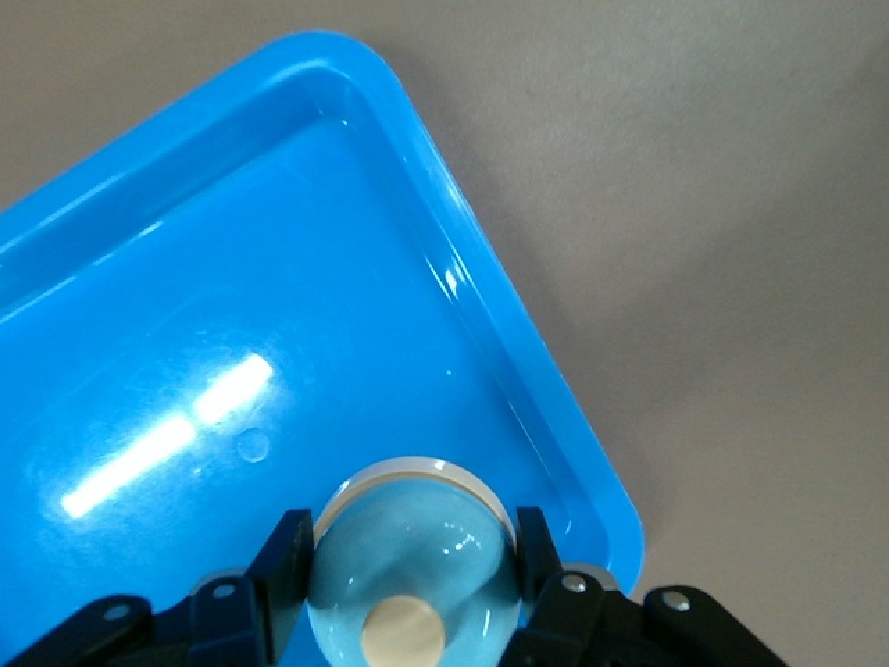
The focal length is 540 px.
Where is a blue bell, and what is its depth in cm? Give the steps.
Location: (407, 557)
Opposite edges: (313, 561), (514, 561)
Span in the image = 514 - 313 = 201 px
Physical span: about 5.2 cm
Distance from the camera = focal length * physical span / span in the image = 540 * 5.2 / 201 = 14.0 cm
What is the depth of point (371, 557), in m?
0.128
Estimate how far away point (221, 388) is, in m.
0.243
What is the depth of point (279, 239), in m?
0.235
